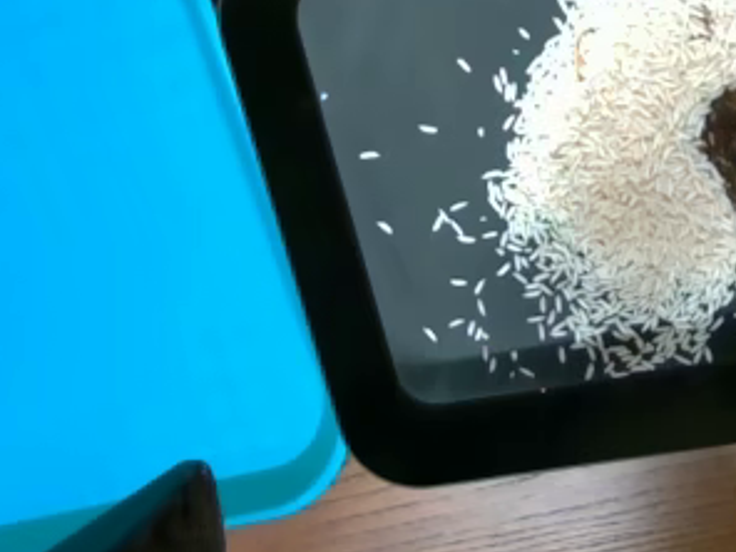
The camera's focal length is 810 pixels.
Input: How far is the point at (234, 145) from where the picture was taken? Report lengths in millimeters.
Output: 304
Input: Let me know the depth of the point at (525, 506). Report lengths in millimeters.
Output: 327
Input: The point at (675, 530) or the point at (680, 138): which one is nearer the camera?
Output: point at (680, 138)
Input: How far does the camera sit from the point at (575, 463)? Report lengths in millimeters.
Output: 270
Input: Measure the point at (724, 506) to the point at (680, 138), straight line. Report lengths in millimeters.
Output: 149
